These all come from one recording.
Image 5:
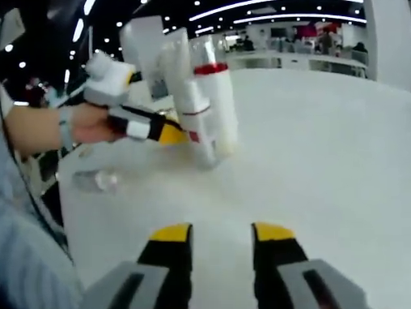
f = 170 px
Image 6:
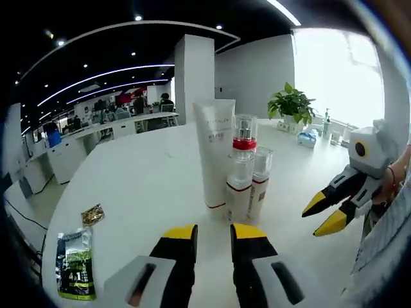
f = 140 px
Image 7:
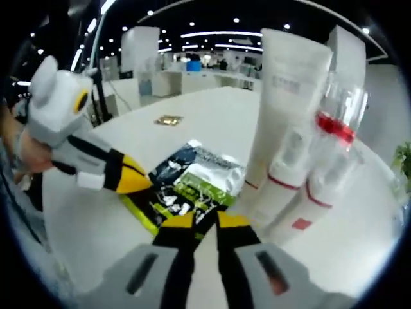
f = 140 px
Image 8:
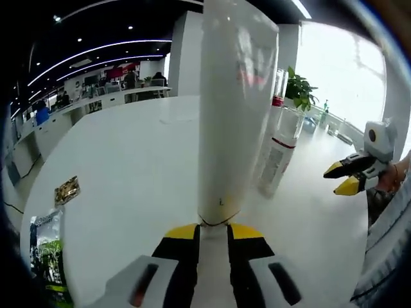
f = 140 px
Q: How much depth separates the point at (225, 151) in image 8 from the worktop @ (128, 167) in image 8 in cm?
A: About 12.7cm.
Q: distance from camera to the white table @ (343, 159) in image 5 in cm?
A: About 18.1cm.
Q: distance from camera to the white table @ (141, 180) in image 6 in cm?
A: About 33.4cm.
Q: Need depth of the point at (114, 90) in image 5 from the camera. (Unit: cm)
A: About 20.3cm.
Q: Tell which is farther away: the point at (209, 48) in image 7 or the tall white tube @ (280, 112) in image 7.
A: The point at (209, 48) in image 7.
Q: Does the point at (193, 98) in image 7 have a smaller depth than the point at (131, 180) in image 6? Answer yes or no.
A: No.
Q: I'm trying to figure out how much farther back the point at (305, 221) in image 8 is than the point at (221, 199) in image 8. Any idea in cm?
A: About 4.8cm.
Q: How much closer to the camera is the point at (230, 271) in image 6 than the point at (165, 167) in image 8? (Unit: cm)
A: 7.6cm.
